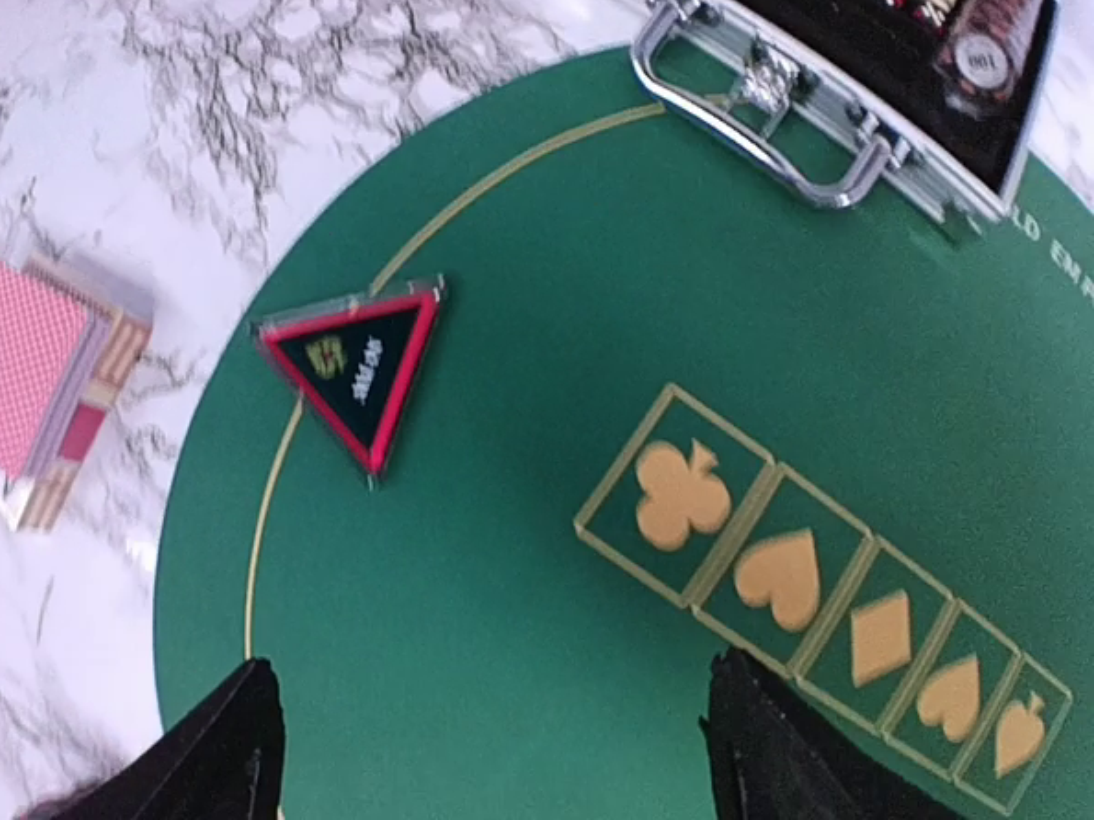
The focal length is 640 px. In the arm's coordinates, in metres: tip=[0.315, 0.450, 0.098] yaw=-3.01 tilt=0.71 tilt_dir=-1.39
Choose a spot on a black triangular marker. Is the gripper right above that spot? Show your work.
Black triangular marker: pixel (352, 350)
Spot straight below the gripper: (508, 622)
Offset right in the picture ≈ -0.048 m
Offset up in the picture ≈ 0.086 m
Picture right, in the arm's axes = (cos(yaw), sin(yaw)) = (cos(-3.01), sin(-3.01)) = (-0.991, -0.131)
Picture up, in the arm's axes = (-sin(yaw), cos(yaw)) = (0.131, -0.991)
Move = offset right × picture right + offset up × picture up = -0.048 × (-0.991, -0.131) + 0.086 × (0.131, -0.991) = (0.059, -0.079) m
Goal = tip + move = (0.315, 0.450) + (0.059, -0.079) = (0.374, 0.371) m
Length of the move = √(0.059² + (-0.079)²) = 0.099 m
Lined up (within 0.02 m)? 0.099 ≥ 0.02, so no
